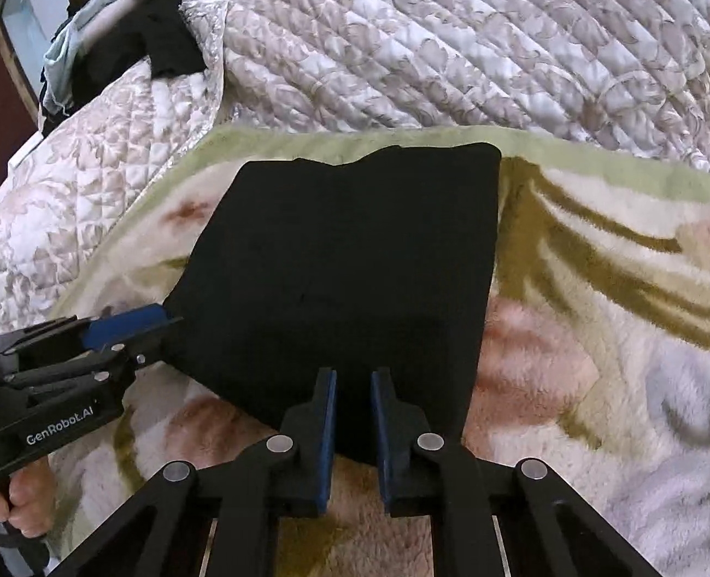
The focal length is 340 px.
Looking through the camera, point (x=531, y=314) is about 15 cm away.
As the crow flies, point (x=531, y=314) to point (x=107, y=258) is 37 cm.
Between point (x=201, y=194) and point (x=352, y=554), the one more in the foreground is point (x=352, y=554).
